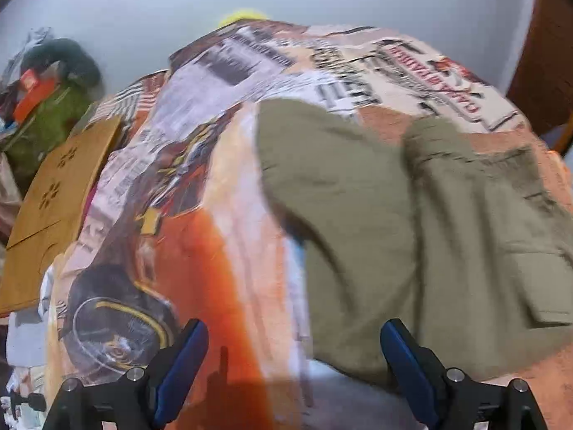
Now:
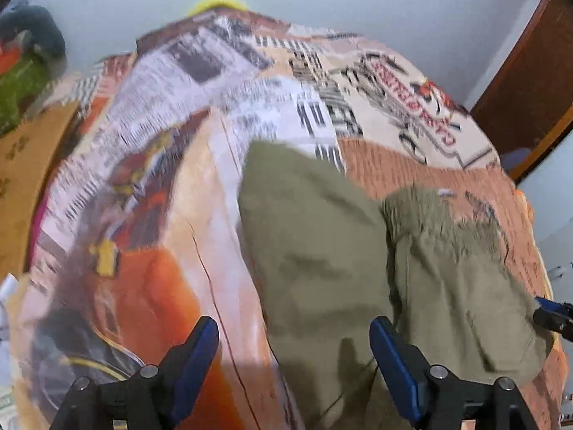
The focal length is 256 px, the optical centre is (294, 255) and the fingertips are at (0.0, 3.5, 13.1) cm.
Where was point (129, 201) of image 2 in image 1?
[173, 179]
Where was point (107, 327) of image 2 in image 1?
[144, 276]
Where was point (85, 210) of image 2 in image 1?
[133, 187]
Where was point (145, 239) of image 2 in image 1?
[185, 203]
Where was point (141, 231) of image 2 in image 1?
[182, 197]
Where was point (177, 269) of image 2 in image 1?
[211, 222]
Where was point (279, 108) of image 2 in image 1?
[300, 90]
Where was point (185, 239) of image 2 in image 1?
[219, 198]
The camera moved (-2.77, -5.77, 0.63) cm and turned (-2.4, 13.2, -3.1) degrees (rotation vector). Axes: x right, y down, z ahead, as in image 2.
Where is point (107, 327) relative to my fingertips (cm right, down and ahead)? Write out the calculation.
Match in image 1: (144, 276)
Lens distortion: too large to triangulate
Depth ≈ 16.8 cm
Right of the camera ≈ -16.0 cm
Down from the camera ≈ 6.2 cm
Offset = (right, down, depth) - fingertips = (-16.0, 6.2, 16.8) - (0.0, 3.5, 13.1) = (-16.0, 2.7, 3.7) cm
Between the fingers? no
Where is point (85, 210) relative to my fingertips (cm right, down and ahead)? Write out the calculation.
Match in image 1: (133, 187)
Lens distortion: too large to triangulate
Depth ≈ 20.1 cm
Right of the camera ≈ -22.2 cm
Down from the camera ≈ -4.7 cm
Offset = (right, down, depth) - fingertips = (-22.2, -4.7, 20.1) - (0.0, 3.5, 13.1) = (-22.2, -8.2, 7.0) cm
Between the fingers? no
